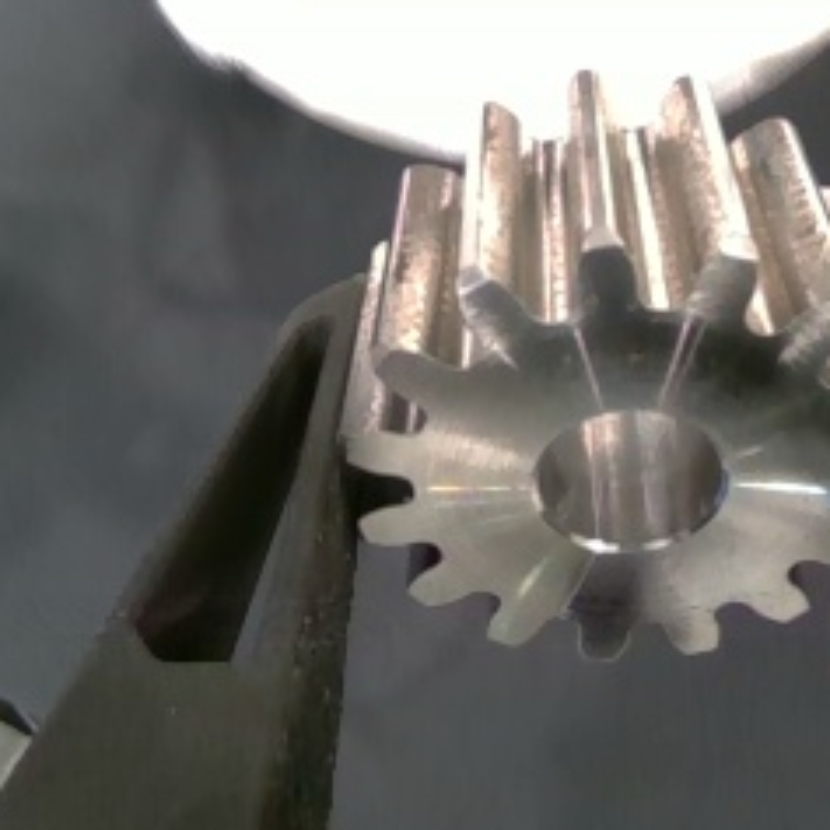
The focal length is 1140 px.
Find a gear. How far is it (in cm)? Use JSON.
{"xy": [632, 393], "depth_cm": 9.2}
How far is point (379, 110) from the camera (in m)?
0.187
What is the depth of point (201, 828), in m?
0.067
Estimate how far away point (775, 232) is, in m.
0.095
